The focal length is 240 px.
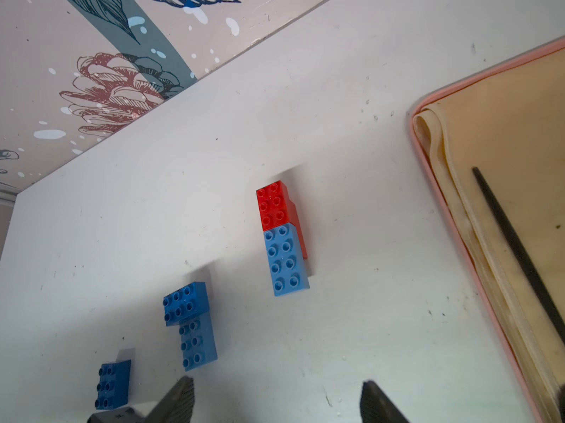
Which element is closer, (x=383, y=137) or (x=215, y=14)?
(x=383, y=137)

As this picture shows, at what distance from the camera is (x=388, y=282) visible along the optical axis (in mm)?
233

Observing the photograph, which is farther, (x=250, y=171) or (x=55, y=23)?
(x=55, y=23)

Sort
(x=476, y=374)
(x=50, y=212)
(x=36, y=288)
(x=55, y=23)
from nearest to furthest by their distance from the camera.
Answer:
(x=476, y=374), (x=55, y=23), (x=36, y=288), (x=50, y=212)

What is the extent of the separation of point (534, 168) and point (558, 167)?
1.5 centimetres

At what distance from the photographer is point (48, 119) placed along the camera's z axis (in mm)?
501

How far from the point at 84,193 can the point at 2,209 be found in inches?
14.80

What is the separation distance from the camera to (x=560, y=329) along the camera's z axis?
17.4cm

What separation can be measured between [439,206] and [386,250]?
64mm

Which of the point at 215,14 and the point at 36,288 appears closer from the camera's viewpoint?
the point at 215,14

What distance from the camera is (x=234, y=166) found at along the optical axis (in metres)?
0.349

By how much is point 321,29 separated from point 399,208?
0.929 ft

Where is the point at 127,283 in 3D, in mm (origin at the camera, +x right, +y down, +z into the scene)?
(-242, 105, 368)

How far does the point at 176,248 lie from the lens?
13.72 inches

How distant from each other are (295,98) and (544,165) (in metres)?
0.270

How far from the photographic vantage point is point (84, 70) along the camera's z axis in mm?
437

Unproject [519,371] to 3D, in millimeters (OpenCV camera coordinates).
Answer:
(178, 113, 182)

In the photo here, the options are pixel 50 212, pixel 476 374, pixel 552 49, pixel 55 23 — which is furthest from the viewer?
pixel 50 212

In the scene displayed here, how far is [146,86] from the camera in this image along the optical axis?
0.480 meters

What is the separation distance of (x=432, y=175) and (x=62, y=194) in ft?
2.297

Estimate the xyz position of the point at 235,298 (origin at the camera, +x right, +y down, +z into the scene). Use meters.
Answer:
(-0.057, 0.099, 0.291)

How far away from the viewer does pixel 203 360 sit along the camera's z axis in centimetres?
26.3

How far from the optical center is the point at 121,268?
1.254 ft
